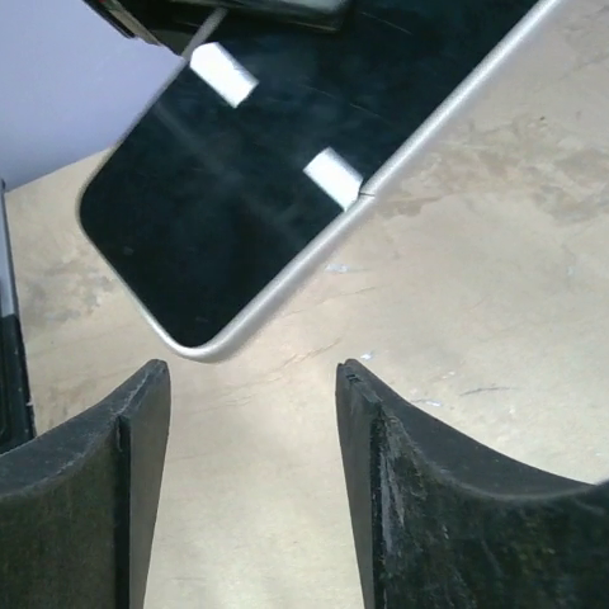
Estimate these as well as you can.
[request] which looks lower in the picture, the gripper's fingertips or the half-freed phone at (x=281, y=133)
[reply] The gripper's fingertips
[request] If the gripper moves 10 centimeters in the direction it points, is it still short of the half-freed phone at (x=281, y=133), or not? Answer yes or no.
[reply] No
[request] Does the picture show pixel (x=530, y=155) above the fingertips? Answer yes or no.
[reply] Yes
